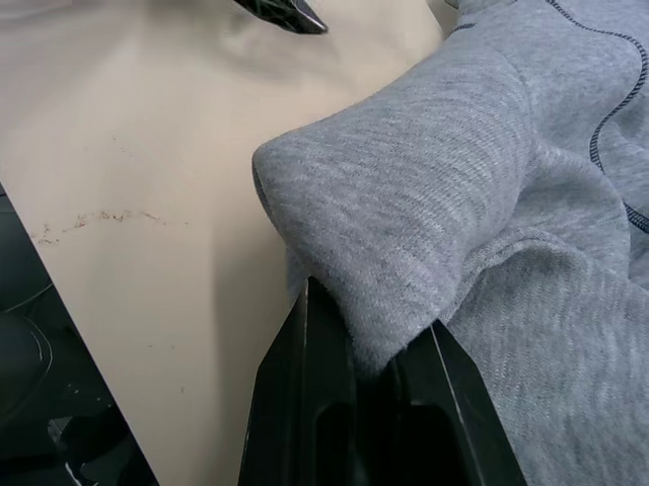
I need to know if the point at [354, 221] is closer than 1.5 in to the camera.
no
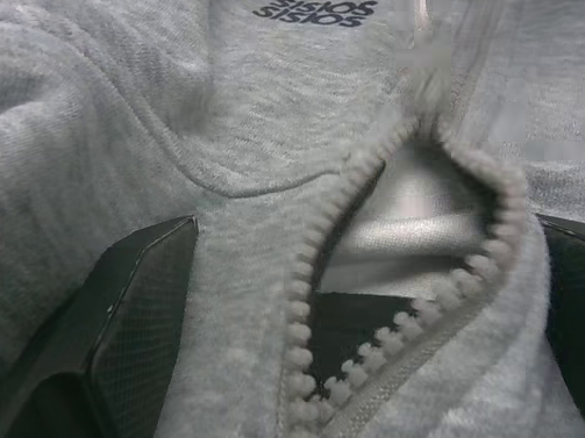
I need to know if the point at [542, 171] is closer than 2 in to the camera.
no
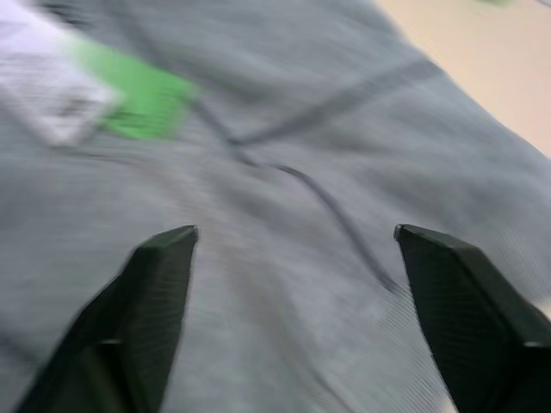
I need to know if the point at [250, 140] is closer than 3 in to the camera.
no
